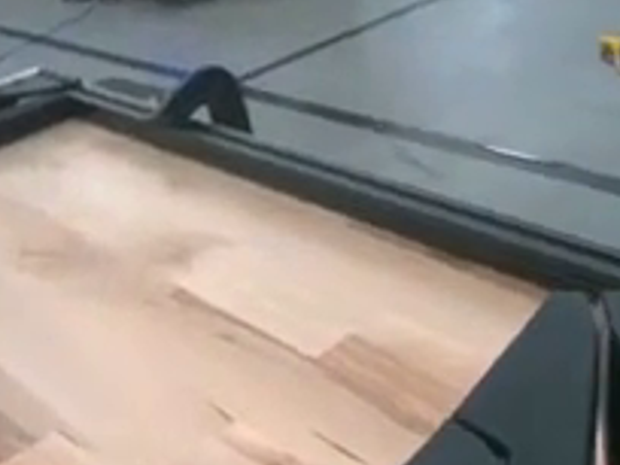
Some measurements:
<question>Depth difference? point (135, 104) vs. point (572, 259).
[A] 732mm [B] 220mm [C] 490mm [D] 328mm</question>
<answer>D</answer>
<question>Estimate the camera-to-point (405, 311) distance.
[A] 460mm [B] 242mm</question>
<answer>A</answer>
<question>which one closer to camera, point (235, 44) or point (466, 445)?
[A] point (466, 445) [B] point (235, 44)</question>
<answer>A</answer>
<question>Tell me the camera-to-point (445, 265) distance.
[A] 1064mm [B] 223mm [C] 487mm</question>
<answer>C</answer>
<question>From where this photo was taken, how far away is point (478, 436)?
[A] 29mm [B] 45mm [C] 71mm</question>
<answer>C</answer>
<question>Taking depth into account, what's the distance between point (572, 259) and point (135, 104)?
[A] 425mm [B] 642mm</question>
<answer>A</answer>
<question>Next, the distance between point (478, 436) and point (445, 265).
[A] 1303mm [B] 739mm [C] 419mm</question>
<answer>C</answer>
